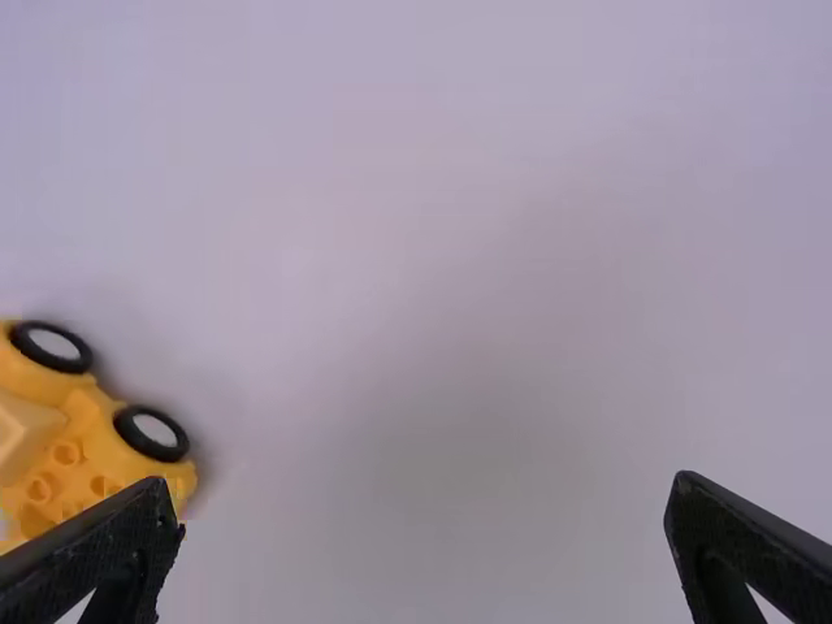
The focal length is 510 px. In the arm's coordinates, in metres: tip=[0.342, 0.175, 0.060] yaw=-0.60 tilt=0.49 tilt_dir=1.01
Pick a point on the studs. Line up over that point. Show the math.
Studs: at (66, 451)
Where the gripper would land: (427, 421)
Offset right in the image ~ -0.124 m
Offset up in the image ~ -0.007 m
Image right, in the arm's axes = (cos(yaw), sin(yaw)) = (cos(-0.60), sin(-0.60)) = (0.825, -0.565)
Image up, in the arm's axes = (-sin(yaw), cos(yaw)) = (0.565, 0.825)
Move = offset right * image right + offset up * image up = -0.124 * (0.825, -0.565) + (-0.007) * (0.565, 0.825) = (-0.106, 0.064) m
Target = tip + move = (0.342, 0.175) + (-0.106, 0.064) = (0.236, 0.239) m
Length of the move = sqrt((-0.106)**2 + 0.064**2) = 0.124 m
Lined up before moving (within 0.02 m)? 0.124 >= 0.02, so no
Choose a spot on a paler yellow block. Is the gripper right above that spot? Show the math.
Paler yellow block: at (20, 443)
Where the gripper would land: (427, 421)
Offset right in the image ~ -0.126 m
Offset up in the image ~ -0.002 m
Image right, in the arm's axes = (cos(yaw), sin(yaw)) = (cos(-0.60), sin(-0.60)) = (0.825, -0.565)
Image up, in the arm's axes = (-sin(yaw), cos(yaw)) = (0.565, 0.825)
Move = offset right * image right + offset up * image up = -0.126 * (0.825, -0.565) + (-0.002) * (0.565, 0.825) = (-0.105, 0.070) m
Target = tip + move = (0.342, 0.175) + (-0.105, 0.070) = (0.237, 0.245) m
Length of the move = sqrt((-0.105)**2 + 0.070**2) = 0.126 m
Lined up (within 0.02 m)? 0.126 >= 0.02, so no
